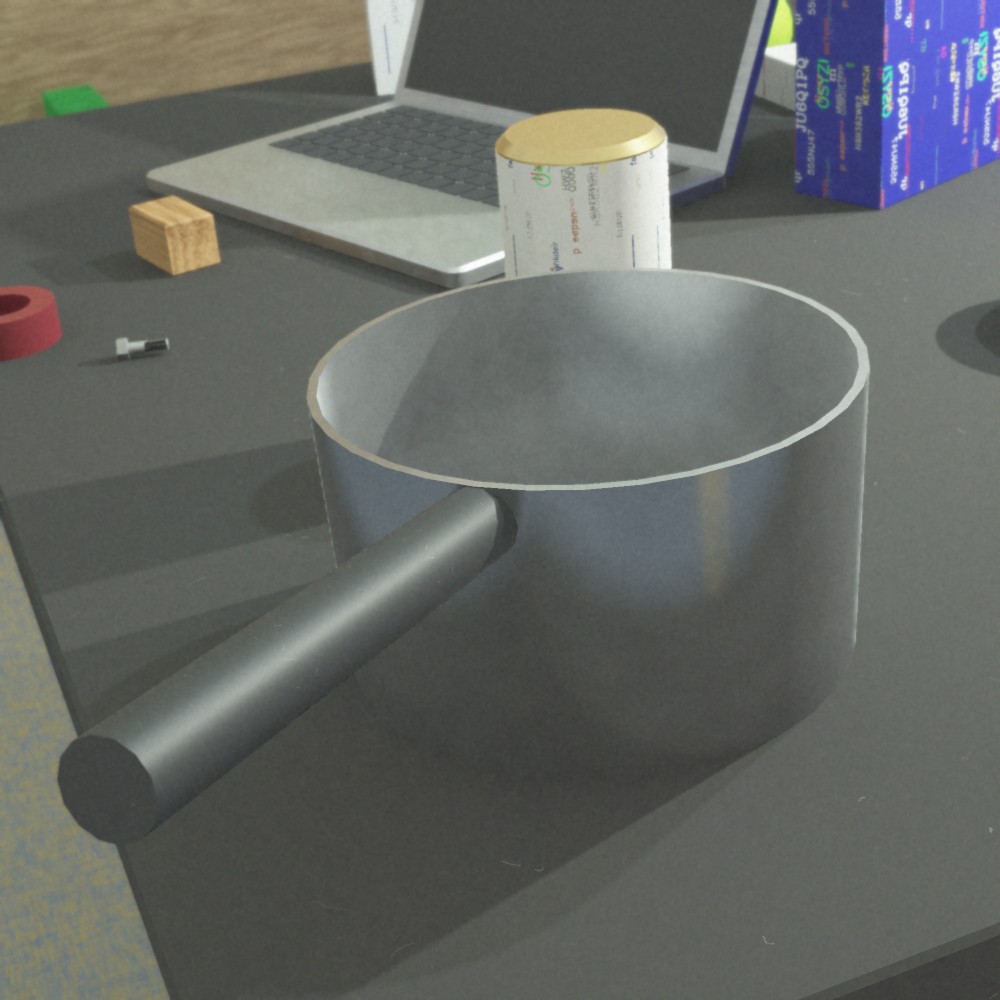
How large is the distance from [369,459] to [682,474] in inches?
3.44

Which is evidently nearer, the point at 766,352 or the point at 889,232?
the point at 766,352

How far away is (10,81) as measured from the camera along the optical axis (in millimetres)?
3941

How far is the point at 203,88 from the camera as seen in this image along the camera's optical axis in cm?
422.9

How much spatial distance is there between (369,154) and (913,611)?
23.38 inches

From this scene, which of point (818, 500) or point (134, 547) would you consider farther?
point (134, 547)

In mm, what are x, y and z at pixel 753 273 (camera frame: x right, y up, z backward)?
(126, 113, -851)

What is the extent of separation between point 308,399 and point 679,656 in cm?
13.6

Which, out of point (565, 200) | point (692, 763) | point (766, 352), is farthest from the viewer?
point (565, 200)

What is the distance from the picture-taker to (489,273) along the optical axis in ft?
2.854

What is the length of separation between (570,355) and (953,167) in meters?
0.438

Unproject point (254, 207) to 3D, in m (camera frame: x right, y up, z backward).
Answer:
(-0.140, 0.167, -0.979)

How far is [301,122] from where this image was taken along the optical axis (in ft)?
3.899

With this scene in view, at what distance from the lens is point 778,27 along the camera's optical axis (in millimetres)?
1169

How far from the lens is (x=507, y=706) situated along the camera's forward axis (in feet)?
1.595

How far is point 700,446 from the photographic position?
0.611 m

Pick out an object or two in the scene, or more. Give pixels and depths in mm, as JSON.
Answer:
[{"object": "block", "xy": [174, 235], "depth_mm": 908}, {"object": "bolt", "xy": [138, 347], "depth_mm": 812}]

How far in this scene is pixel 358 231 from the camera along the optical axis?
92.3cm
